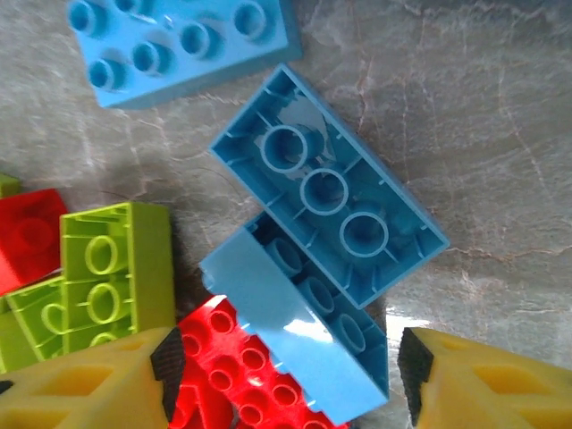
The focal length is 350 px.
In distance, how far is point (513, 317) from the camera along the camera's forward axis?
0.113m

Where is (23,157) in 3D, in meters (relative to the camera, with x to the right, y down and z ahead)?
(-0.112, -0.023, 0.146)

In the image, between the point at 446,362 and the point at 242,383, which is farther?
the point at 242,383

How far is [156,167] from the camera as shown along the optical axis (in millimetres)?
132

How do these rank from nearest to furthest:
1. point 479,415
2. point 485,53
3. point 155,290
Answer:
point 479,415 < point 485,53 < point 155,290

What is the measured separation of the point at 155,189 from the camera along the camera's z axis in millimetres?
134

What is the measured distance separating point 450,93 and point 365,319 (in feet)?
0.255

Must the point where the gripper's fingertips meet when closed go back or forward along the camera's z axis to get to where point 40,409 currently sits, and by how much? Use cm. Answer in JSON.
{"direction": "back", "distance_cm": 3.7}

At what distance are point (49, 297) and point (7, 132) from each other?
7.1 centimetres

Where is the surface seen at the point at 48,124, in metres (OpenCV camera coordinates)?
(-0.097, -0.035, 0.139)

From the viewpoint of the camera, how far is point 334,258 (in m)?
0.105

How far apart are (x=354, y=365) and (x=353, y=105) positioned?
77 mm

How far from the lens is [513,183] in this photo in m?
0.104

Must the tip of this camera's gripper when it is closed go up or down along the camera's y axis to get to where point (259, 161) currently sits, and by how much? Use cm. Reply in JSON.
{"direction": "up", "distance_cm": 5.1}

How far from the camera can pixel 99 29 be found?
102mm

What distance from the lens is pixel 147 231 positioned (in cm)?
12.0

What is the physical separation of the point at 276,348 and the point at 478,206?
75 millimetres

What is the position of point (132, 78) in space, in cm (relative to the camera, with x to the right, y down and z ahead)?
(-4.7, -4.0, 10.5)

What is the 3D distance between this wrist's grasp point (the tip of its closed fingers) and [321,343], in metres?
0.009

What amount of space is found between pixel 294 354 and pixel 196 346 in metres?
0.041

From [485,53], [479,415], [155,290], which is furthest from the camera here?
[155,290]

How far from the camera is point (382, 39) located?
103mm

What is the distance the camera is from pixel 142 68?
0.102 metres

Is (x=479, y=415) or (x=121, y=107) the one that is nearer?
(x=479, y=415)

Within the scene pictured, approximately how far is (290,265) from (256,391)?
0.051m

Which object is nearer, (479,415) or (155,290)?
(479,415)

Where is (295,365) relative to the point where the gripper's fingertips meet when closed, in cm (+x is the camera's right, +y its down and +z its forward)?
(0.1, 0.9, 0.7)
